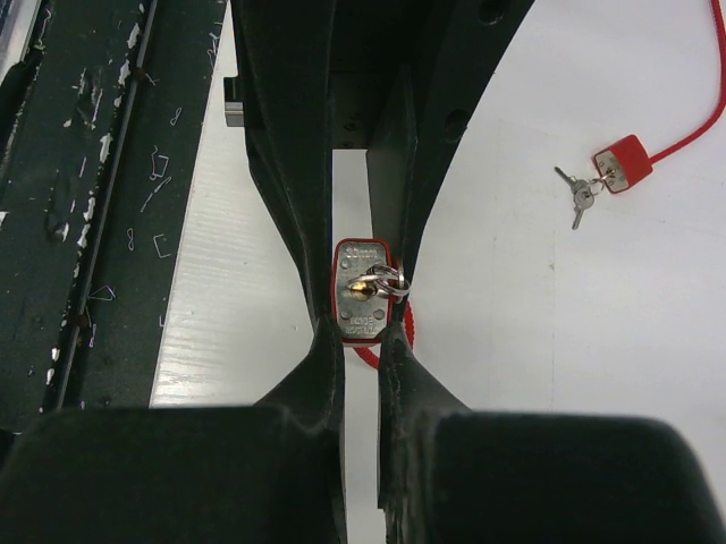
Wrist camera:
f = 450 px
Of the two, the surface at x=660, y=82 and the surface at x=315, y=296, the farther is the surface at x=660, y=82.
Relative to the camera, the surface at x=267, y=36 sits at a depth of 4 inches.
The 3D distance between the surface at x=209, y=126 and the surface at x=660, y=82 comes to 14 inches.
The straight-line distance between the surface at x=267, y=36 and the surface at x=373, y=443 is 8 inches.
